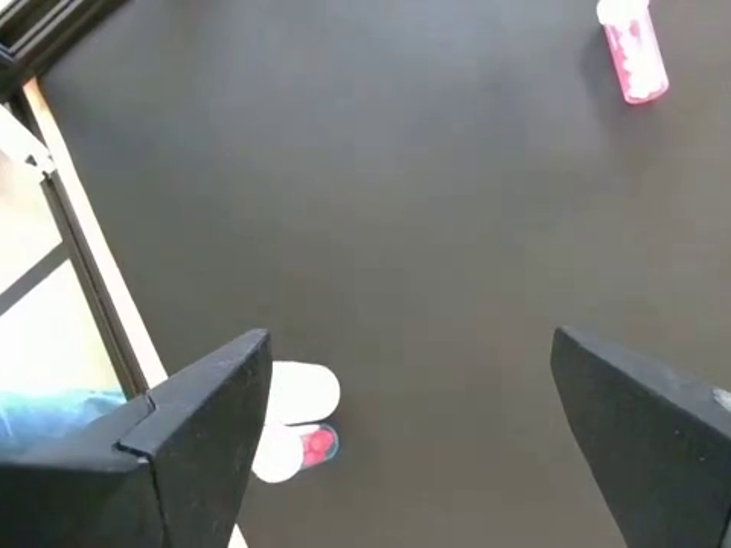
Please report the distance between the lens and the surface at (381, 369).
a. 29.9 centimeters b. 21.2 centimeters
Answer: a.
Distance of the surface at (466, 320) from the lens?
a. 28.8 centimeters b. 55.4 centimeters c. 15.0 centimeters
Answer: a.
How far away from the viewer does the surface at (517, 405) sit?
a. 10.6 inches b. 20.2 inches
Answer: a.
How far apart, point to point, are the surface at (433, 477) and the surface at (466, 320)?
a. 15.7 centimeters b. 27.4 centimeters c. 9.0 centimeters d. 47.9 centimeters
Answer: c.
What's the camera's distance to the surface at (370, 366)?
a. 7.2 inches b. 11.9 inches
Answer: b.
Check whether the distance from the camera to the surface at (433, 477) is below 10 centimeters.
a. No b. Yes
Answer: a.
